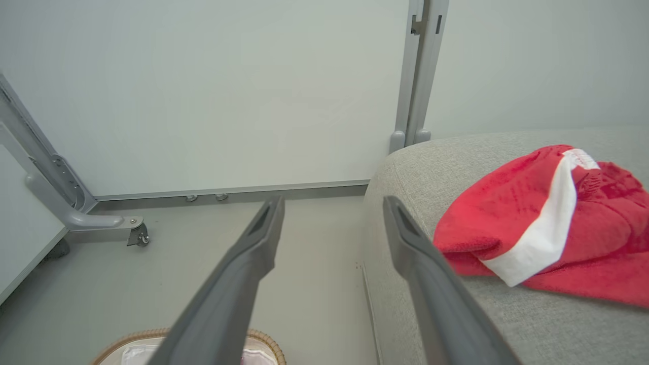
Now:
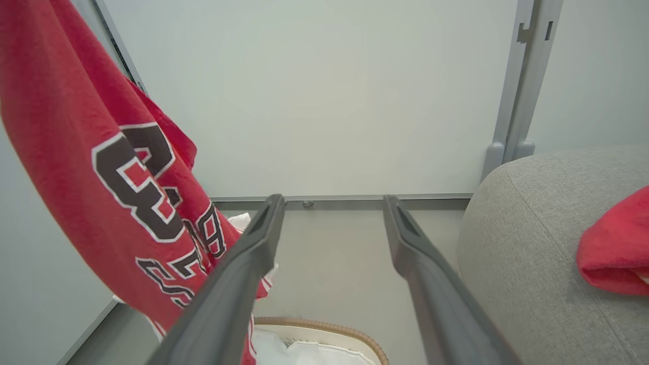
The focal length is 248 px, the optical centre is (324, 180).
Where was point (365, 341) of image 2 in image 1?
[261, 339]
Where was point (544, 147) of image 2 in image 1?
[439, 133]
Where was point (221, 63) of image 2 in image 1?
[93, 34]
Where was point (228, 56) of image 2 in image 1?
[102, 26]
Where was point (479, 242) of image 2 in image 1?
[369, 228]
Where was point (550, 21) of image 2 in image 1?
[440, 15]
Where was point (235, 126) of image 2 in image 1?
[121, 111]
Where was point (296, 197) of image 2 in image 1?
[209, 190]
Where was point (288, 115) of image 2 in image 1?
[186, 99]
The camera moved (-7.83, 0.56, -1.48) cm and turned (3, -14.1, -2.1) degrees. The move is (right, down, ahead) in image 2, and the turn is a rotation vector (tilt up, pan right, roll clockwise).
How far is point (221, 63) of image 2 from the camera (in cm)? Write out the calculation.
In image 1: (93, 34)
Lens distortion: too large to triangulate
Depth by eye ≈ 66.0 cm
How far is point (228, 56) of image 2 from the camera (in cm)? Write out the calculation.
In image 1: (102, 26)
Lens distortion: too large to triangulate
Depth by eye ≈ 64.5 cm
